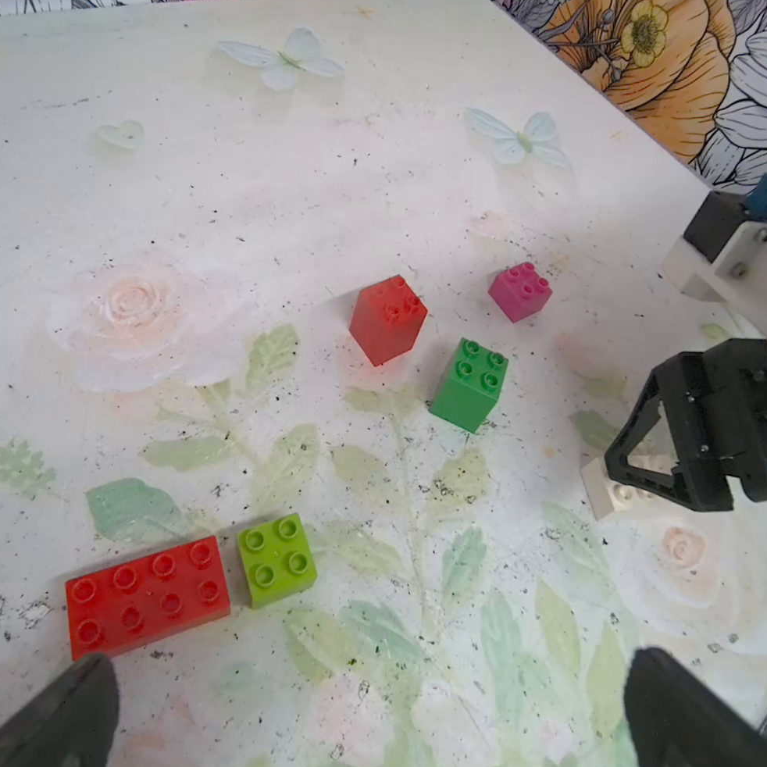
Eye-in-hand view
The real width of the long red brick is roughly 3 cm.
